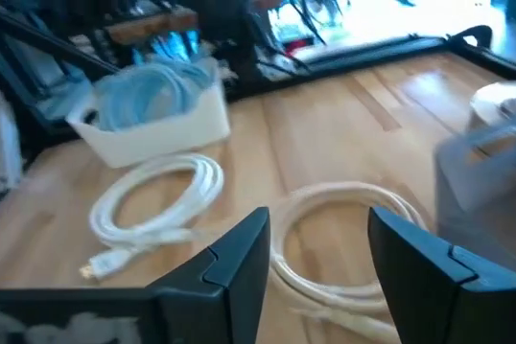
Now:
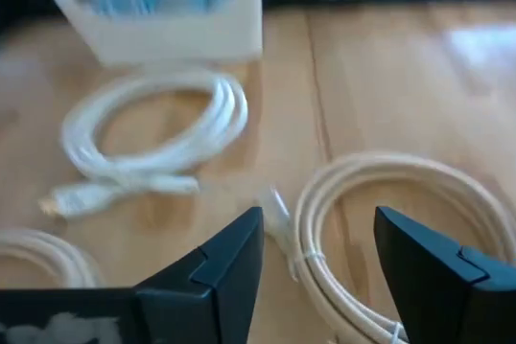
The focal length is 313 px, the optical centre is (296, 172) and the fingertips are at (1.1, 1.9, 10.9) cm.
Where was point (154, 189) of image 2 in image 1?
[163, 241]
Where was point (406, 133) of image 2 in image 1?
[341, 167]
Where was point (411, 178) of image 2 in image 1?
[348, 198]
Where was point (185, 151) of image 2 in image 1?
[182, 212]
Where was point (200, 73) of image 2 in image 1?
[185, 157]
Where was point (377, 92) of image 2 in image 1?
[319, 143]
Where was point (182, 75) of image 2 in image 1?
[172, 160]
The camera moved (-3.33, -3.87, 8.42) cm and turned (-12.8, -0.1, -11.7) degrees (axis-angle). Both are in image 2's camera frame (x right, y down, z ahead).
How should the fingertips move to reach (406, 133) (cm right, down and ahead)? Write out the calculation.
Match in image 1: (341, 167)
Lens distortion: small
Without the rotation = (341, 167) rotated by (12.8, 0.1, 11.7) degrees = (350, 106)
Disparity in x = 350 − 406 = -56 px
Pixels from centre = 350 − 296 = 54 px
Depth = (focal length × move right − pixels from centre × move ahead) ÷ disparity = (313 × (-3.33) − 54 × 8.42) ÷ (-56) = (-1042.29 − 454.68) ÷ (-56) = -1496.97 ÷ (-56) = 26.7 cm
Right of the camera = (x − centre x) × depth ÷ focal length = (406 − 296) × 26.7 ÷ 313 = 9.4 cm
Down from the camera = (y − centre y) × depth ÷ focal length = (133 − 172) × 26.7 ÷ 313 = -3.3 cm
Offset = (right, down, depth) − fingertips = (9.4, -3.3, 26.7) − (1.1, 1.9, 10.9) = (8.3, -5.2, 15.8) cm
Is that point where the fingertips would close? no
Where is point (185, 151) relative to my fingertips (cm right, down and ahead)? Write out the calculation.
Match in image 1: (182, 212)
Lens distortion: small
Without the rotation = (182, 212) rotated by (12.8, 0.1, 11.7) degrees = (183, 118)
Disparity in y = 118 − 151 = -33 px
Pixels from centre = 118 − 172 = -54 px
Depth = (focal length × move down − pixels from centre × move ahead) ÷ disparity = (313 × (-3.87) − (-54) × 8.42) ÷ (-33) = (-1211.31 − (-454.68)) ÷ (-33) = -756.63 ÷ (-33) = 22.9 cm
Right of the camera = (x − centre x) × depth ÷ focal length = (185 − 296) × 22.9 ÷ 313 = -8.1 cm
Down from the camera = (y − centre y) × depth ÷ focal length = (151 − 172) × 22.9 ÷ 313 = -1.5 cm
Offset = (right, down, depth) − fingertips = (-8.1, -1.5, 22.9) − (1.1, 1.9, 10.9) = (-9.2, -3.4, 12.0) cm
Is that point where the fingertips would close? no
